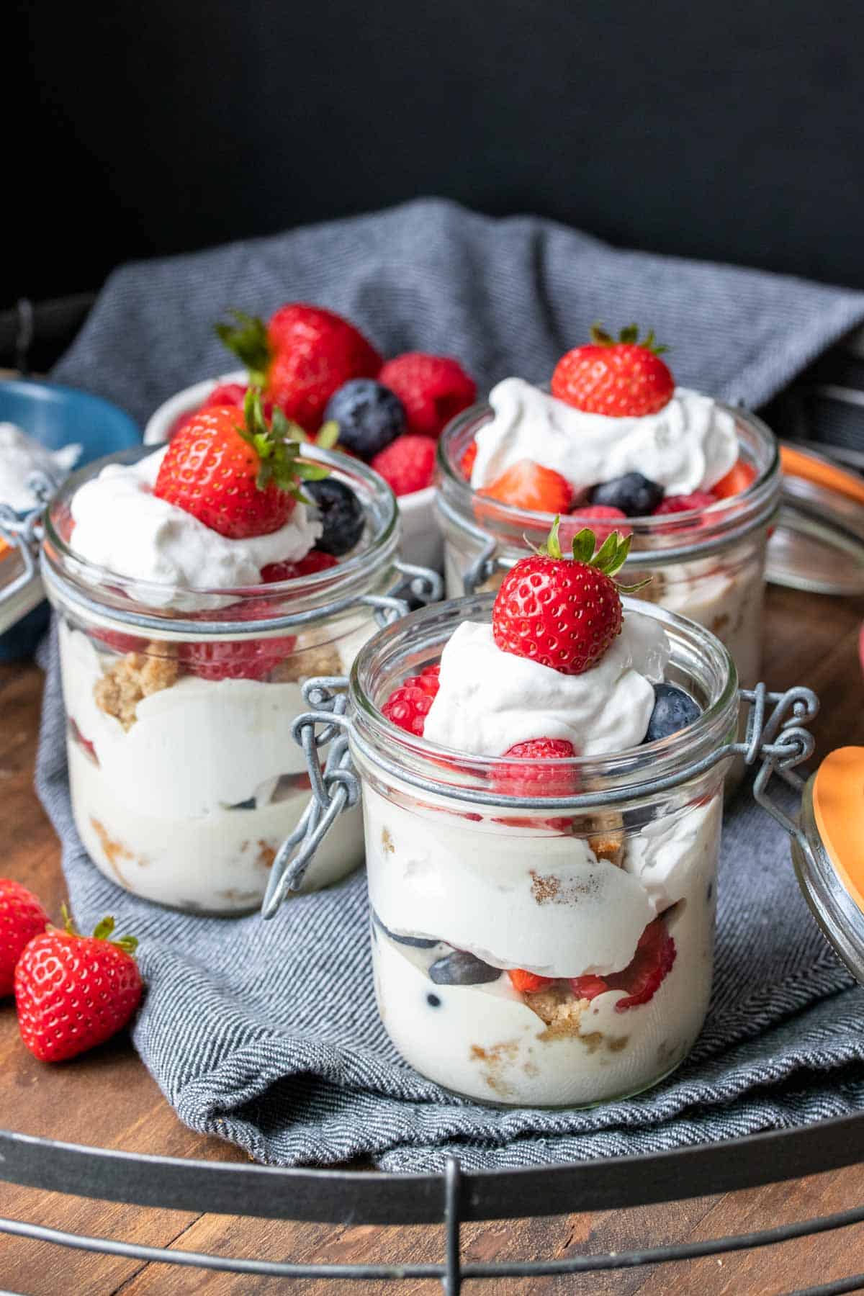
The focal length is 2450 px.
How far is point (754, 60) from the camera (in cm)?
86.5
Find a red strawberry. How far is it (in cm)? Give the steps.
Position in the image: (236, 469)
Opposite edges: (160, 471), (325, 469)
Span in pixels = √((325 − 160)² + (471 − 469)²) = 165 px
Actual span ≈ 4.2 cm
Depth = focal length × actual span / span in pixels = 2450 × 4.2 / 165 = 62.4 cm
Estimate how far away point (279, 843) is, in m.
0.655
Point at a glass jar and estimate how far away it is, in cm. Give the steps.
Position in the image: (541, 879)
Opposite edges: (487, 595), (561, 1104)
Span in pixels = √((561 − 487)² + (1104 − 595)²) = 514 px
Actual span ≈ 12.0 cm
Depth = focal length × actual span / span in pixels = 2450 × 12.0 / 514 = 57.2 cm
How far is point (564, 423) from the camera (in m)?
0.677
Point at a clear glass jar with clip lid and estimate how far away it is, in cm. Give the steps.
Position in the image: (209, 695)
Opposite edges: (147, 897), (309, 446)
Span in pixels = √((309 − 147)² + (897 − 446)²) = 479 px
Actual span ≈ 12.6 cm
Depth = focal length × actual span / span in pixels = 2450 × 12.6 / 479 = 64.4 cm
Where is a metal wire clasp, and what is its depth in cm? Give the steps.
Position in the image: (322, 782)
Opposite edges: (270, 916), (342, 675)
Span in pixels = √((342 − 270)² + (916 − 675)²) = 252 px
Actual span ≈ 6.2 cm
Depth = focal length × actual span / span in pixels = 2450 × 6.2 / 252 = 60.3 cm
